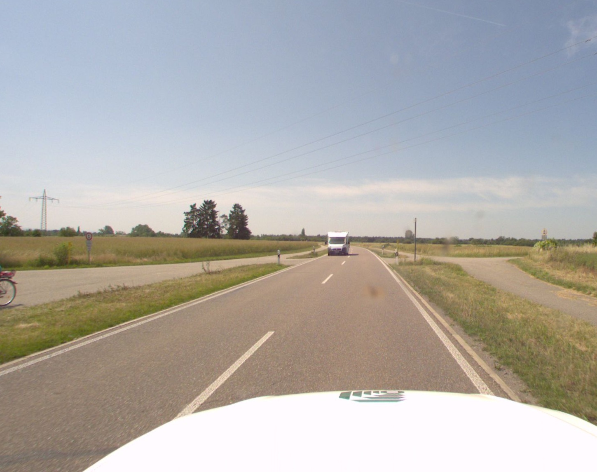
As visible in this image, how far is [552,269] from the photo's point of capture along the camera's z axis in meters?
18.8

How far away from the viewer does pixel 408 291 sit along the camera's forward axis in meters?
11.5

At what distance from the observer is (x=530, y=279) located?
50.1 feet

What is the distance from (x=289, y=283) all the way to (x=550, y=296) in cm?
873

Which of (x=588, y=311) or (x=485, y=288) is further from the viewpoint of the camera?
(x=485, y=288)

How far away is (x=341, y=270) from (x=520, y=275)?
877cm

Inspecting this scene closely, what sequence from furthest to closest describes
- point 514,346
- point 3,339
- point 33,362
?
point 3,339
point 33,362
point 514,346

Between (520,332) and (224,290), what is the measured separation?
9865mm

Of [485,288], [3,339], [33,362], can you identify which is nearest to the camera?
[33,362]

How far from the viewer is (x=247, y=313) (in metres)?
8.91

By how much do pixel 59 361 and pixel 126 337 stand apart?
49.6 inches

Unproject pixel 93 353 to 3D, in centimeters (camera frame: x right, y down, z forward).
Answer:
(-280, 164, 623)

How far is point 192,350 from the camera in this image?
606 centimetres

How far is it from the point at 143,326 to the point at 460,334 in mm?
5774

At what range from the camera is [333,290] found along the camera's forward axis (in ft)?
40.4

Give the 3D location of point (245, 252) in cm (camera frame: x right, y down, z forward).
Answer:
(-631, 213, 5348)

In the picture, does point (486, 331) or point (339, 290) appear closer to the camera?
point (486, 331)

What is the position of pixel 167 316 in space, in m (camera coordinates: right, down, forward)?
(-2.63, 1.67, 8.96)

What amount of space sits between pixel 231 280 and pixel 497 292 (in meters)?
9.80

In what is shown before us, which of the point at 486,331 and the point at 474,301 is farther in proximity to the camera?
the point at 474,301

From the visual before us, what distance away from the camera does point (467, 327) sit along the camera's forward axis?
21.0 ft

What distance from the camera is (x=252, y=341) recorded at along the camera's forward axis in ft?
20.8

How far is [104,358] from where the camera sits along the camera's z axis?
5.88 metres
